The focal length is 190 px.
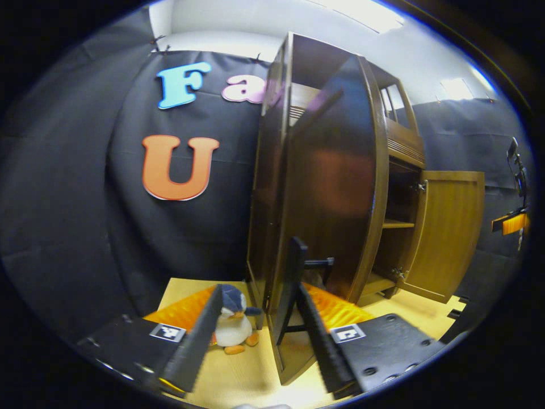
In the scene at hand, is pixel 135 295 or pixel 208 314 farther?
pixel 135 295

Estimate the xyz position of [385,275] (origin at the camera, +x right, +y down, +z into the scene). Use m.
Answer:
(0.480, 0.334, 0.602)

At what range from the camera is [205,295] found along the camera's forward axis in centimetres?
11.2

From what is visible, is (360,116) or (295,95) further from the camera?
(295,95)

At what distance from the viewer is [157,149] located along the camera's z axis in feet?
1.827

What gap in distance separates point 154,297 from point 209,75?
117.7 centimetres

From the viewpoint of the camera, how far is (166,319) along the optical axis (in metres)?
0.068

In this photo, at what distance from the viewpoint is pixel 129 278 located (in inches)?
20.72

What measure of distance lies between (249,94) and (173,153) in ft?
1.515

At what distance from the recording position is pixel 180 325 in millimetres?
65

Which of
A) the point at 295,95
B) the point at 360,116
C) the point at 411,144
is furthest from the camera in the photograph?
the point at 411,144

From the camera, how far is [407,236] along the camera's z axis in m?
0.535

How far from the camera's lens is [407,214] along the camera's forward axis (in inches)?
21.58

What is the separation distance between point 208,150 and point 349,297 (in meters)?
0.697

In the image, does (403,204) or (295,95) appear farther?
(403,204)

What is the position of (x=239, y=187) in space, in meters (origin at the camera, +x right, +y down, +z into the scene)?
(-0.133, -0.079, 0.716)

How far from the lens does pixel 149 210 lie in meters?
0.566

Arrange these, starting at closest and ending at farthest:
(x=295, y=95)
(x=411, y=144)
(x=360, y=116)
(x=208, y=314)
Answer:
(x=208, y=314), (x=360, y=116), (x=295, y=95), (x=411, y=144)

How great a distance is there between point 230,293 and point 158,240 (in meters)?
0.469

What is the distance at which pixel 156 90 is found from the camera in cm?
50.0

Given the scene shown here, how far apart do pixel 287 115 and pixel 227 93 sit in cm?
52.8

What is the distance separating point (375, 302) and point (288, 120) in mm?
760

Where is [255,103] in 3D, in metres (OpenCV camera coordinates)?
(-0.074, -0.525, 0.706)
